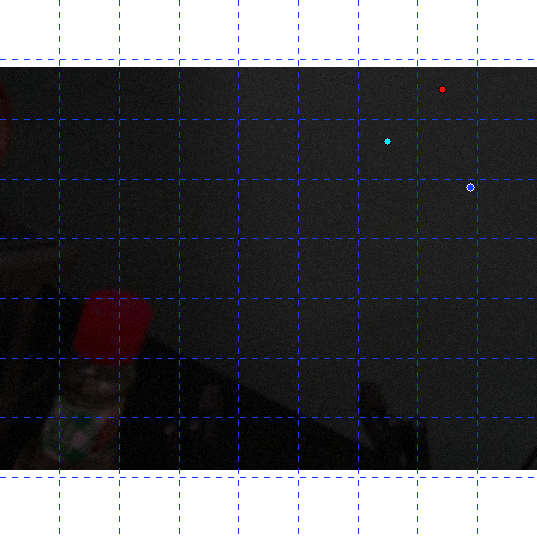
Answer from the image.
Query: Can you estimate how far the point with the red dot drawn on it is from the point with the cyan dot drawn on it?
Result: ~11.8 centimetres.
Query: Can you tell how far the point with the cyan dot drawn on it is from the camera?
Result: ~61.3 centimetres.
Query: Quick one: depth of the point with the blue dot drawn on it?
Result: ~60.5 centimetres.
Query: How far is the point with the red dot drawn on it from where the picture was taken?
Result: ~58.3 centimetres.
